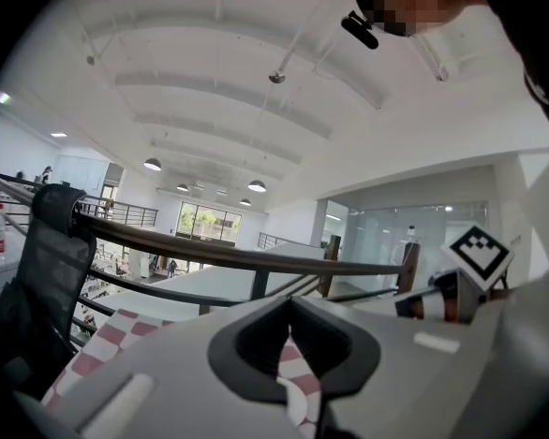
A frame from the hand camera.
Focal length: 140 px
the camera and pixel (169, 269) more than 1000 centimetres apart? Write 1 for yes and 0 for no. 0
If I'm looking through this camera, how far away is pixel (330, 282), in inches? 91.7 inches
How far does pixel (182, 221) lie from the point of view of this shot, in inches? 187.3 inches
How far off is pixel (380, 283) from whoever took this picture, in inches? 113.0 inches
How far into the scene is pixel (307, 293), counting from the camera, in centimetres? 232.6 centimetres
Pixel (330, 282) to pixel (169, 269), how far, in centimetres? 566.4 centimetres
